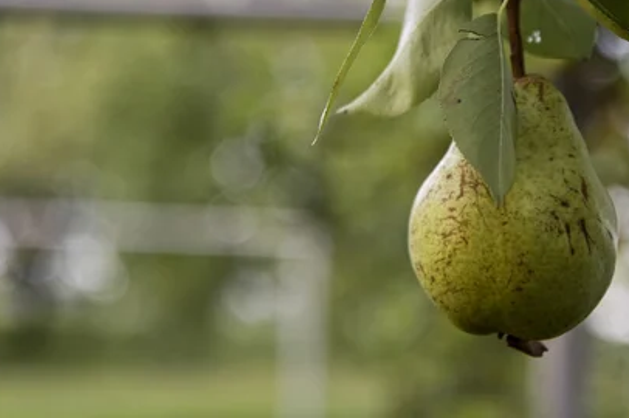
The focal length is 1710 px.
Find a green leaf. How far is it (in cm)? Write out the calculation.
Pixel: (481, 102)
Edge pixels: (471, 22), (498, 203)
Size in the image = √((498 - 471)² + (203 - 22)²) = 183 px
True size ≈ 6.1 cm
Depth = focal length · true size / size in the image = 1710 · 6.1 / 183 = 57.0 cm
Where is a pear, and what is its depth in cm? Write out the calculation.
Pixel: (521, 234)
Edge pixels: (487, 333), (558, 92)
Size in the image = √((558 - 487)² + (333 - 92)²) = 251 px
True size ≈ 8.9 cm
Depth = focal length · true size / size in the image = 1710 · 8.9 / 251 = 60.6 cm
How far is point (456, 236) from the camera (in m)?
0.607
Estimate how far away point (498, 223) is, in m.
0.598
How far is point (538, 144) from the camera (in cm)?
62.9
